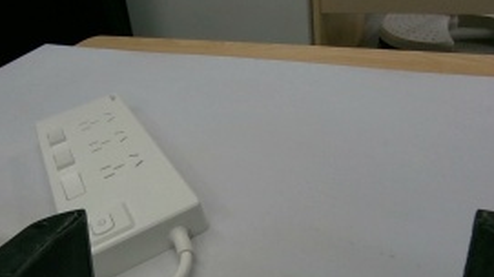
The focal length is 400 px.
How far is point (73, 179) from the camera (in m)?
0.293
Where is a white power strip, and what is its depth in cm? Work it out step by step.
Position in the image: (115, 179)
Endpoints: (56, 209), (164, 155)
Size in the image = √((164 - 56)² + (209 - 155)²) = 121 px
True size ≈ 8.4 cm
Depth = focal length · true size / size in the image = 400 · 8.4 / 121 = 27.8 cm
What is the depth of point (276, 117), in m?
0.361
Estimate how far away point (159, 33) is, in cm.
174.6
